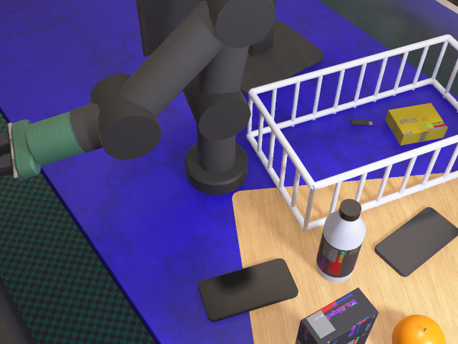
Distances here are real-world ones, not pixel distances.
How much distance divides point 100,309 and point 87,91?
3.040 ft

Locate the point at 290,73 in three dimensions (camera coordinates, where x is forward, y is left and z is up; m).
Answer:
(1.212, -0.130, 0.207)

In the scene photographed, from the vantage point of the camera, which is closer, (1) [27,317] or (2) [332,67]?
(2) [332,67]

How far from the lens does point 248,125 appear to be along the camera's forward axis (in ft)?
3.518

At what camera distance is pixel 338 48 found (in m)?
1.284

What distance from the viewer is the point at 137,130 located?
31.63 inches

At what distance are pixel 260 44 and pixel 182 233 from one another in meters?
0.486

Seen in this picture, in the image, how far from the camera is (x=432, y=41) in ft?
3.624

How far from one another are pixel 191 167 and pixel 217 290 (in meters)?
0.232

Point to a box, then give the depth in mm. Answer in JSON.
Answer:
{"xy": [416, 124], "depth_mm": 1090}

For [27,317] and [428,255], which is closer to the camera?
[428,255]

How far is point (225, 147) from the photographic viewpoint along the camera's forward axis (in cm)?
95.5

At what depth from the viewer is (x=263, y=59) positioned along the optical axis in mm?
1242

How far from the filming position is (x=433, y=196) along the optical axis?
1.015m

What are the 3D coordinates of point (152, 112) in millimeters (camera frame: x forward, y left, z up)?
(814, 108, 83)

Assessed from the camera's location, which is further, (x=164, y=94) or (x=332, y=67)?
(x=332, y=67)

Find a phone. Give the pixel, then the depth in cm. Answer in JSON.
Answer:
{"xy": [247, 289], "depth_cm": 88.4}

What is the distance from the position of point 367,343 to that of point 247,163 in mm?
363

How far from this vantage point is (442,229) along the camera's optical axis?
37.77 inches
